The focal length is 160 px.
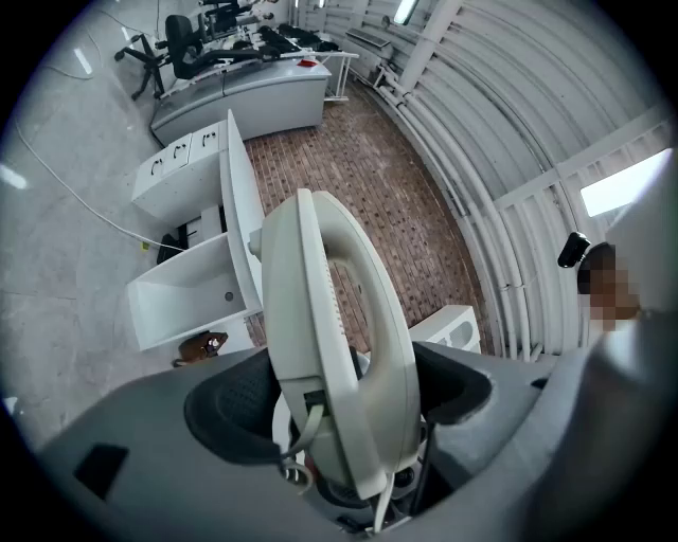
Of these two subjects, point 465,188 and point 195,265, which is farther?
point 465,188

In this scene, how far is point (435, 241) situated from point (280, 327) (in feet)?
5.253

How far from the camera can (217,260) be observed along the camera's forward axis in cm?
69.9

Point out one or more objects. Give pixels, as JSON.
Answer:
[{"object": "handset", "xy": [339, 339]}]

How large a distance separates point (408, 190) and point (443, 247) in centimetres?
64.6

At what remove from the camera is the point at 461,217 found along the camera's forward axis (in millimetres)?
1439

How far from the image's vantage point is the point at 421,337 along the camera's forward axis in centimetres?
97.8

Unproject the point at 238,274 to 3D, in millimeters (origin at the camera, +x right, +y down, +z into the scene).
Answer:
(-365, 24, 518)

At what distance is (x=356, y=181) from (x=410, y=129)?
3.307 ft

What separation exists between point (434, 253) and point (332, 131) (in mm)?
1589

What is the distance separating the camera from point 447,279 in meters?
1.327

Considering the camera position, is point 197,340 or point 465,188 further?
point 465,188

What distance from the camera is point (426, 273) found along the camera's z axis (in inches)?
50.83

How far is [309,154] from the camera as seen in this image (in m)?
1.269

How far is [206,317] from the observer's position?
84.9 centimetres

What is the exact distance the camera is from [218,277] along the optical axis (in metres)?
0.897

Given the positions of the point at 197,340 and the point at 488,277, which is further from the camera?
the point at 488,277

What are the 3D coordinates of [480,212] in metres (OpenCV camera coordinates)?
(1.322, -0.531, 1.188)
